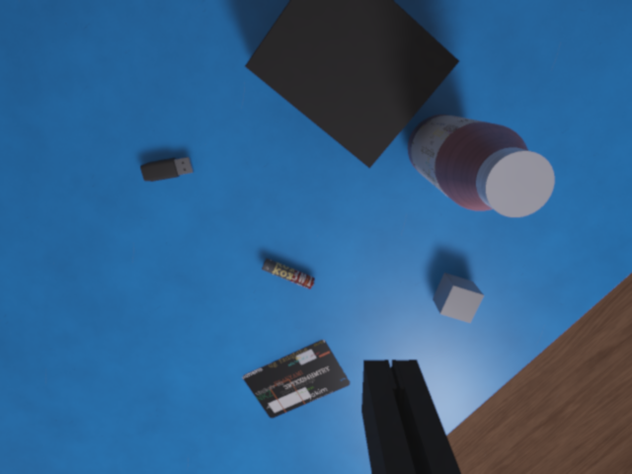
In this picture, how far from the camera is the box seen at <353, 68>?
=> 27.2cm
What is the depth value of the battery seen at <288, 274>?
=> 35.5cm
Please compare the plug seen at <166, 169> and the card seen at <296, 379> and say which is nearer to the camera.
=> the plug
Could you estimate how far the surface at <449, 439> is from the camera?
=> 147.2cm
